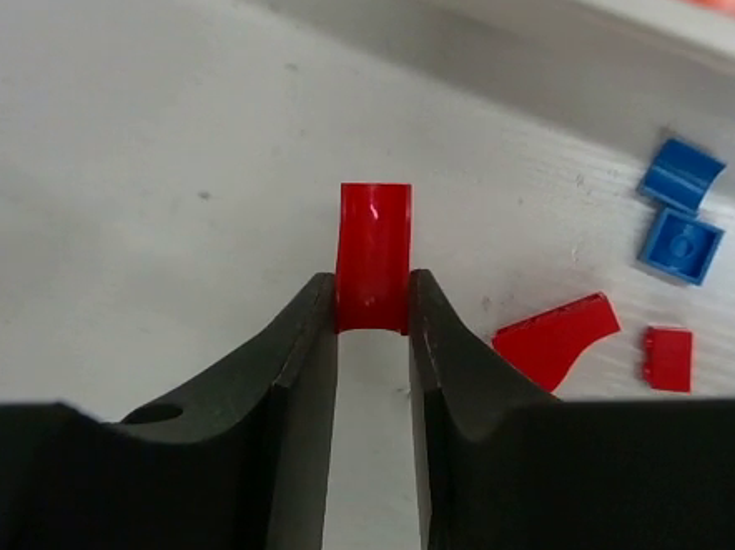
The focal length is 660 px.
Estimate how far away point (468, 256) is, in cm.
18.9
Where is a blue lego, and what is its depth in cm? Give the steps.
Pixel: (680, 246)
Edges: (651, 232), (710, 259)
Span in pixels = √((710 - 651)² + (259 - 232)²) = 65 px
Physical span ≈ 1.7 cm
Distance from the camera = focal length × physical span / span in pixels = 660 × 1.7 / 65 = 17.3 cm
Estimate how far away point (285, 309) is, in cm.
11.8
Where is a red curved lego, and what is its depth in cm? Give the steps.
Pixel: (378, 211)
Edges: (370, 328), (376, 185)
Span in pixels = √((376 - 370)² + (328 - 185)²) = 143 px
Physical span ≈ 3.1 cm
Distance from the camera = focal length × physical span / span in pixels = 660 × 3.1 / 143 = 14.3 cm
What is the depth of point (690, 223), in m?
0.170
